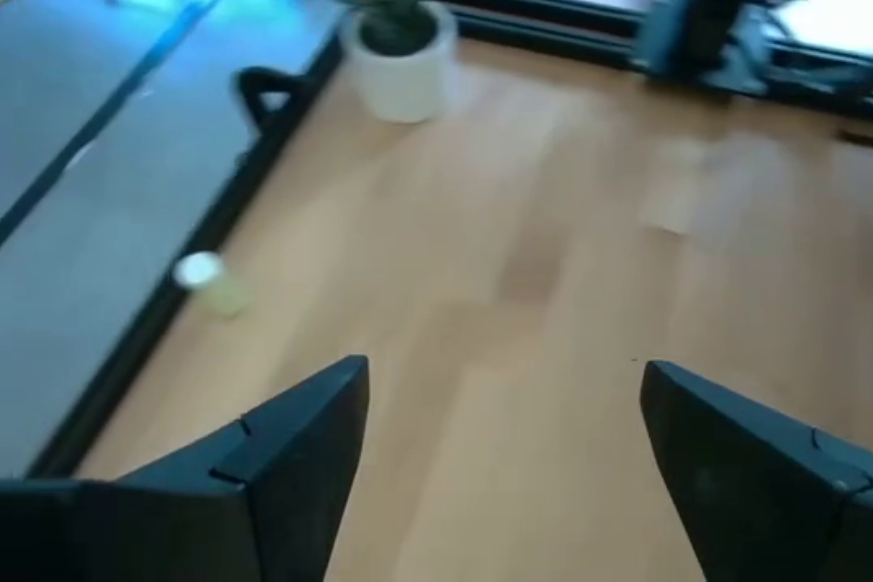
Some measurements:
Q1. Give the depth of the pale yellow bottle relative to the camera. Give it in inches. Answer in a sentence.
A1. That's 15.0 inches.

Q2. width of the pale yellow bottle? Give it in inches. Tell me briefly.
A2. Close to 1.2 inches.

